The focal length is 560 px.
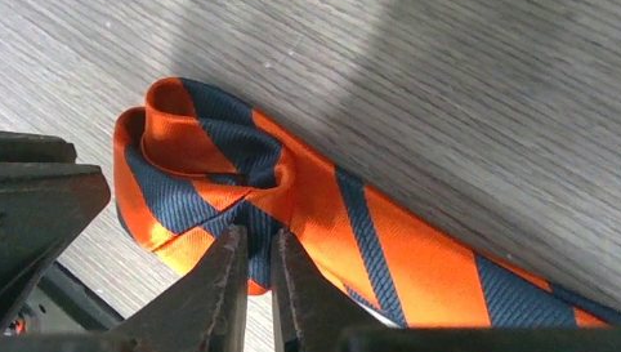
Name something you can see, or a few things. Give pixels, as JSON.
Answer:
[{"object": "tie", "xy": [400, 268]}]

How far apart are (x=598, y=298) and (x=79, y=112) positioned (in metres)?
0.18

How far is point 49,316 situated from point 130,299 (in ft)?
0.21

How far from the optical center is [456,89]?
13.1 centimetres

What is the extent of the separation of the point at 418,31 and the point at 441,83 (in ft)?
0.04

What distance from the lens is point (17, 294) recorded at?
0.454 ft

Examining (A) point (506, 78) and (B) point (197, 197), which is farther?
(B) point (197, 197)

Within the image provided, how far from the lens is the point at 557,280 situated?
140 mm

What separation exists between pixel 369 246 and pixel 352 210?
0.034 ft

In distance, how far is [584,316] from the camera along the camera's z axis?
0.13 metres

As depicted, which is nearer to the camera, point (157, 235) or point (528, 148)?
point (528, 148)

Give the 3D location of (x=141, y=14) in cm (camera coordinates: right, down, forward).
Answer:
(-5.4, -5.1, 17.2)

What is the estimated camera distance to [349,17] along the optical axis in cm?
13.7

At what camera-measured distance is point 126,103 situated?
19.5 cm

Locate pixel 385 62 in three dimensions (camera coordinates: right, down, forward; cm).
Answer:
(1.8, -2.8, 13.7)

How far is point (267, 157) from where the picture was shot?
0.16 m

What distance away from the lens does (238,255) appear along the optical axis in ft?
0.42
